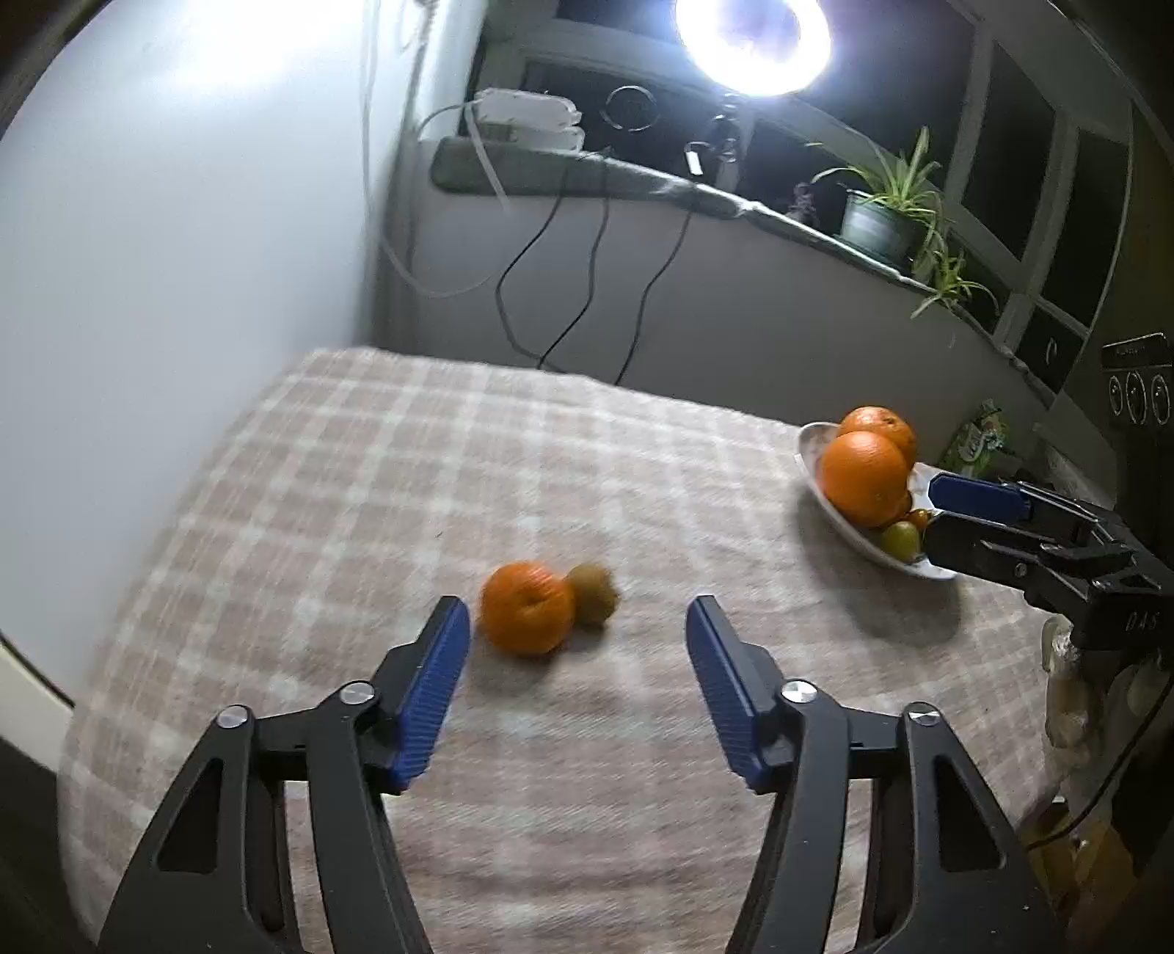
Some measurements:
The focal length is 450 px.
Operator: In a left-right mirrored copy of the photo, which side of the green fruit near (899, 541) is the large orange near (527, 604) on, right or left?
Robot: right
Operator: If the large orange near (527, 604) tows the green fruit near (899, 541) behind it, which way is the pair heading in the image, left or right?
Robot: left
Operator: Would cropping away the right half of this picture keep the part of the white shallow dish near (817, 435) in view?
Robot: no
